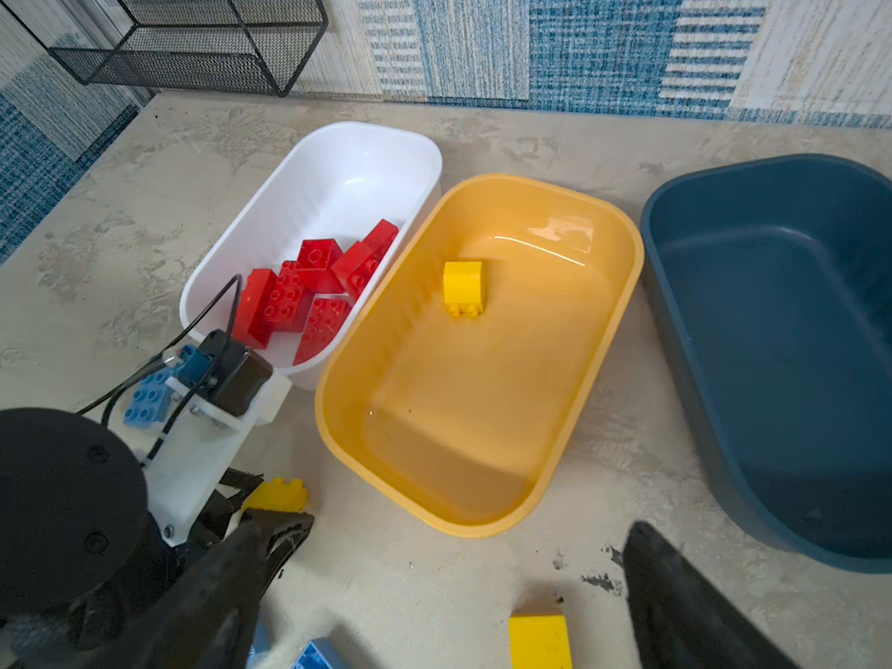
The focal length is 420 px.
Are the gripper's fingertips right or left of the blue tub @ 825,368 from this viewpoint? Left
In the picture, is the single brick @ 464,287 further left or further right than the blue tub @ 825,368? Left
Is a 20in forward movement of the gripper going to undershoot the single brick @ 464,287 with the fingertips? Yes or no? No
